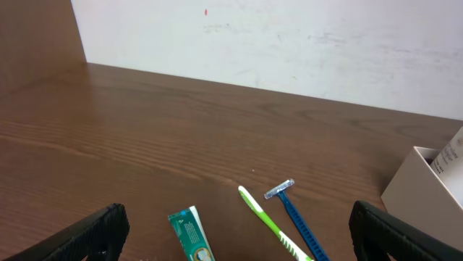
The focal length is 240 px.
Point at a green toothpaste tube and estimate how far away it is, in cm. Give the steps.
Position in the image: (185, 221)
Edges: (181, 242), (204, 232)
Size in the image = sqrt((204 - 181)**2 + (242 - 232)**2) = 25 px
True size ~ 2.6 cm
Distance = focal length * true size / size in the image = 240 * 2.6 / 25 = 25.0 cm
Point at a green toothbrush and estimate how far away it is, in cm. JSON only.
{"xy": [293, 249], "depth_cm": 24.6}
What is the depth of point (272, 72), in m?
0.583
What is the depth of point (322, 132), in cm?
46.4
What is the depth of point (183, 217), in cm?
26.9
